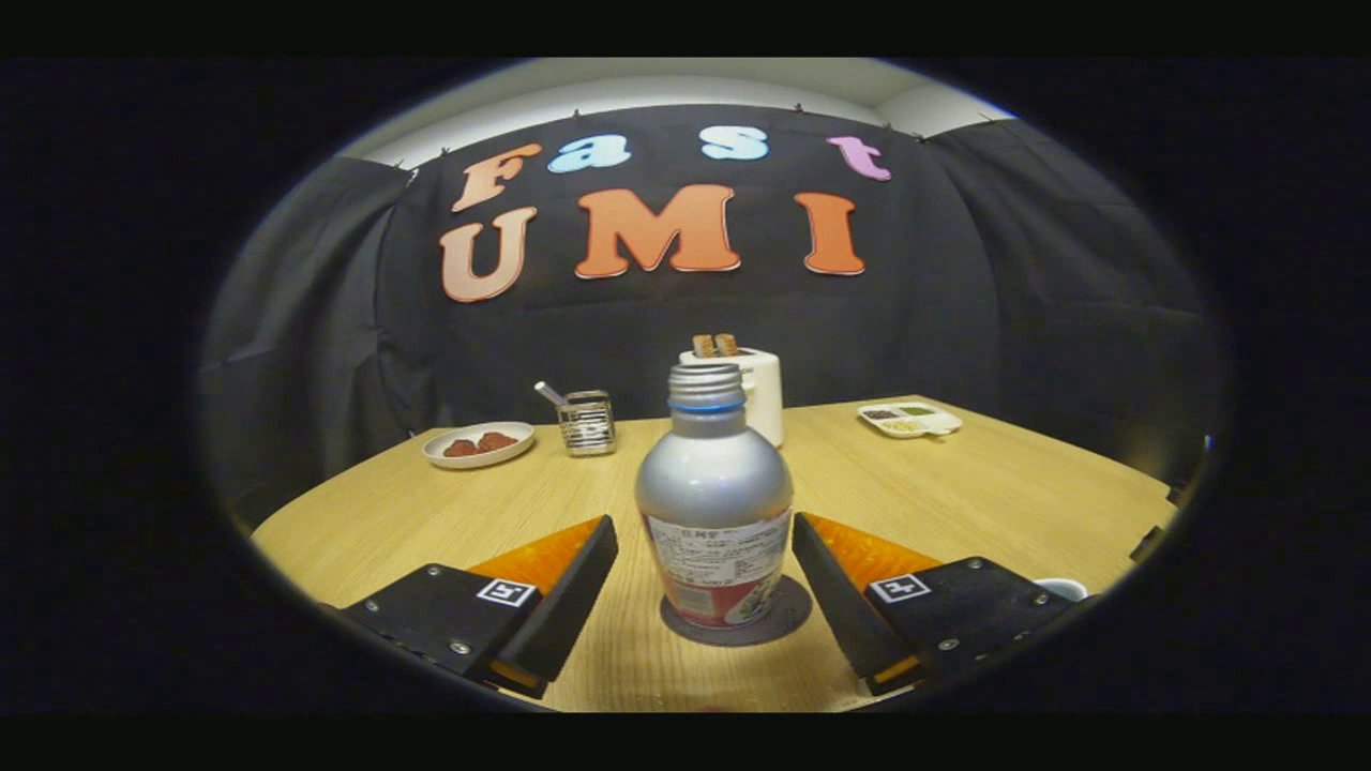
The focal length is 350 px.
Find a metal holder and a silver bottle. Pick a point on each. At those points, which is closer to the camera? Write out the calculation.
Metal holder: at (587, 421), depth ≈ 50.9 cm
Silver bottle: at (714, 503), depth ≈ 11.8 cm
Compare the depths: 11.8 < 50.9
Closer: silver bottle
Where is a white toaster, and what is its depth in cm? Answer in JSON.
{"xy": [763, 391], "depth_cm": 47.5}
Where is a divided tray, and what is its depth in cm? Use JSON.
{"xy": [910, 419], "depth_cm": 52.6}
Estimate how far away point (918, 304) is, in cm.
76.2
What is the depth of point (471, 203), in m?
0.678
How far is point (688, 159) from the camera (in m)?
0.676
